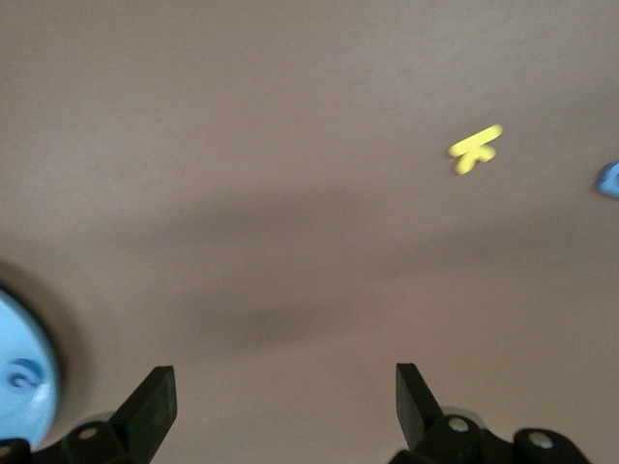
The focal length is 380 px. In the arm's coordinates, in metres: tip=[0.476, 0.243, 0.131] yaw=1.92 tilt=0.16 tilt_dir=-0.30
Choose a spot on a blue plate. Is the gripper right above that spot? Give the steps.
Blue plate: at (29, 364)
Spot straight below the gripper: (312, 267)
Offset right in the image ≈ -0.254 m
Offset up in the image ≈ -0.092 m
Image right, in the arm's axes = (cos(yaw), sin(yaw)) = (cos(1.92), sin(1.92)) = (-0.342, 0.940)
Image up, in the arm's axes = (-sin(yaw), cos(yaw)) = (-0.940, -0.342)
Move = offset right * image right + offset up * image up = -0.254 * (-0.342, 0.940) + (-0.092) * (-0.940, -0.342) = (0.173, -0.207) m
Goal = tip + move = (0.476, 0.243) + (0.173, -0.207) = (0.649, 0.036) m
Distance to move = sqrt(0.173^2 + (-0.207)^2) = 0.270 m
Lined up (within 0.02 m)? 0.270 >= 0.02, so no
